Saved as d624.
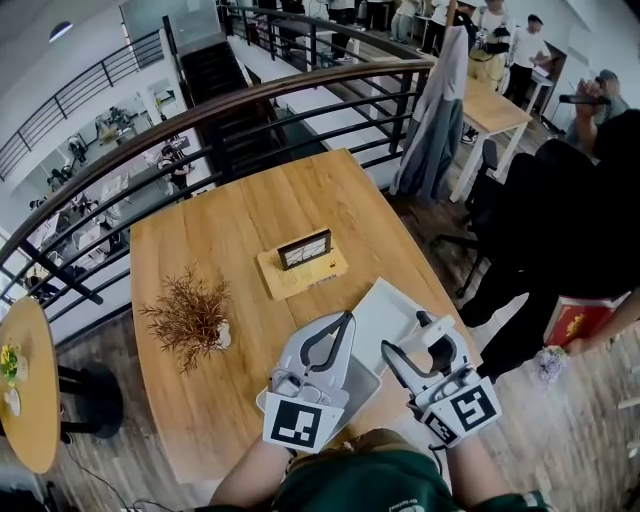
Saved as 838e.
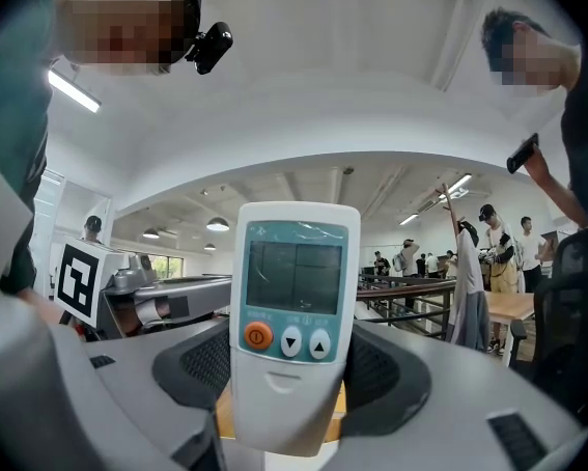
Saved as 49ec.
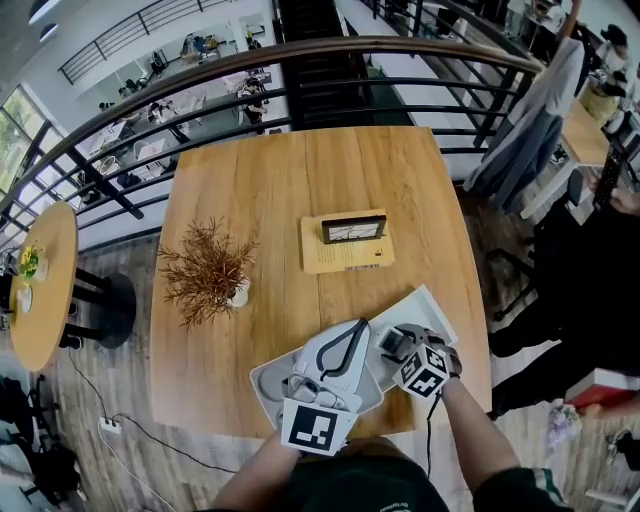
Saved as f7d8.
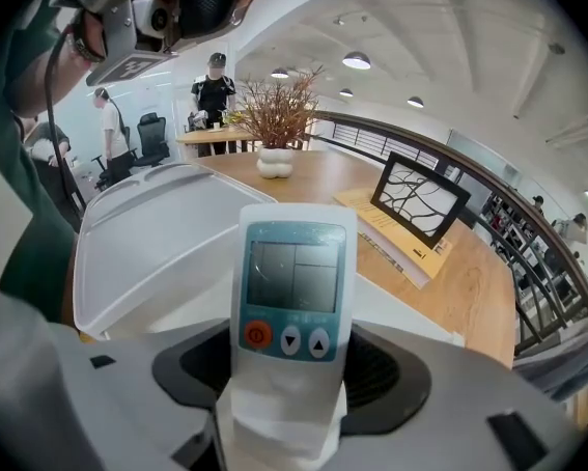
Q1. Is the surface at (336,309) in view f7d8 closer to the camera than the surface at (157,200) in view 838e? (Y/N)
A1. Y

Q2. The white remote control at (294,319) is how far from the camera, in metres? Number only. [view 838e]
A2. 0.07

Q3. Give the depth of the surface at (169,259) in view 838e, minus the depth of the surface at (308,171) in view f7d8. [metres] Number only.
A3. 4.28

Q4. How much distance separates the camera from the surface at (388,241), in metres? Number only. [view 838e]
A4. 5.12

